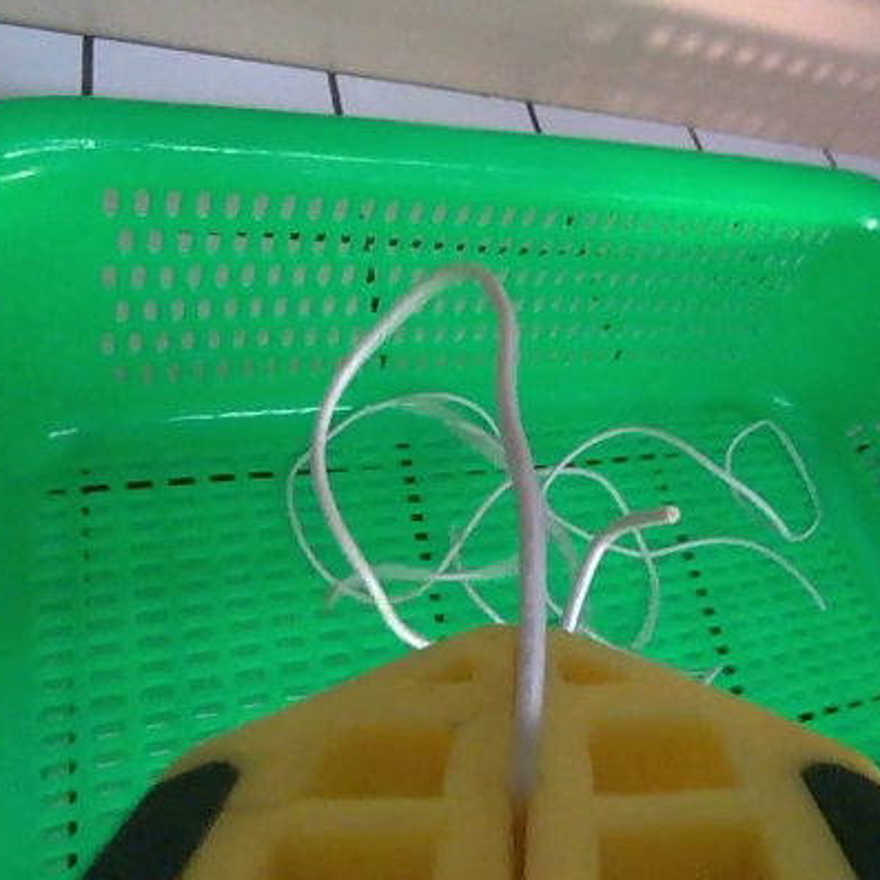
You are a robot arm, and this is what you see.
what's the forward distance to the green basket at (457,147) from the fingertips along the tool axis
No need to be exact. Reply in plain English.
The forward distance from the fingertips along the gripper's axis to the green basket at (457,147) is 17 cm.

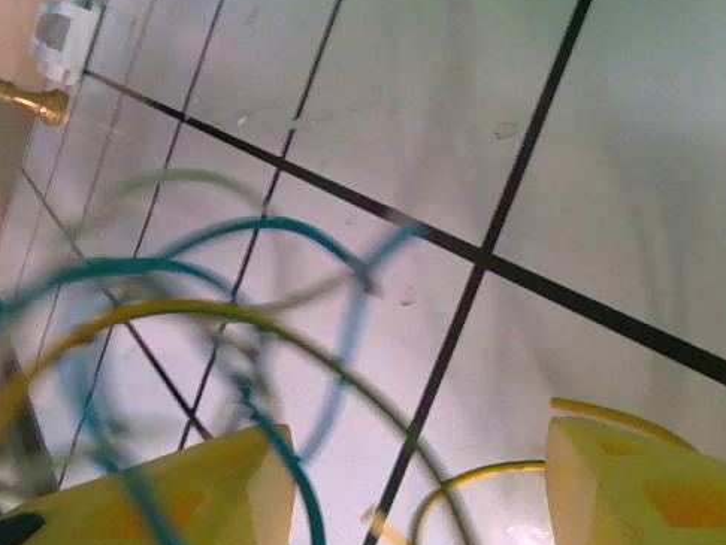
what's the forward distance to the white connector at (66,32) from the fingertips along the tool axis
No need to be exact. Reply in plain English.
The forward distance from the fingertips along the gripper's axis to the white connector at (66,32) is 36 cm.

